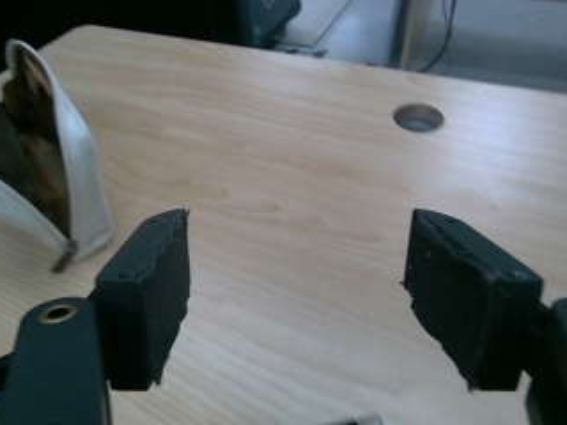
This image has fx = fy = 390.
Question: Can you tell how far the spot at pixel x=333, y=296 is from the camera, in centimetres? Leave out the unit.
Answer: 27.0

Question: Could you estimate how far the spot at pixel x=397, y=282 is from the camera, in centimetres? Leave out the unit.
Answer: 27.5

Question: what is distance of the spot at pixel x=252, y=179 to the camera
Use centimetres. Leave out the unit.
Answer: 35.1

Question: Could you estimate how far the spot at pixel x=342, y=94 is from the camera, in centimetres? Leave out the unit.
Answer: 43.1

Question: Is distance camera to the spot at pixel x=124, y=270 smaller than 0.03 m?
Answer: no

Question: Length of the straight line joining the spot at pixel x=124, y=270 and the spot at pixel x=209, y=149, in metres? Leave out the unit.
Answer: 0.325

